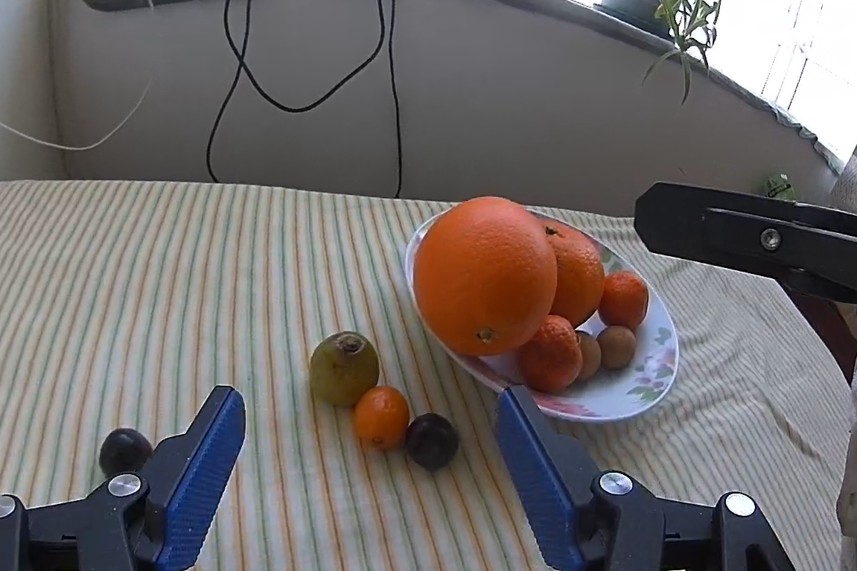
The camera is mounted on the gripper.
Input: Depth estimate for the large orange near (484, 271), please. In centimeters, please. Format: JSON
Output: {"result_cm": 17.4}
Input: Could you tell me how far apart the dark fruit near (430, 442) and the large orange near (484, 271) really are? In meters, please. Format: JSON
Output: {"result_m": 0.076}
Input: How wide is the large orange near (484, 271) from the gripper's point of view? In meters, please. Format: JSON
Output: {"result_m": 0.062}
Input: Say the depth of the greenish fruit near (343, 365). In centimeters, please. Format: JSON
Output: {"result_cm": 19.9}
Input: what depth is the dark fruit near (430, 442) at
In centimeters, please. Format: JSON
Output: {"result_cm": 18.5}
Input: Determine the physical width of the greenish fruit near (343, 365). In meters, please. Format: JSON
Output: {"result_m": 0.032}
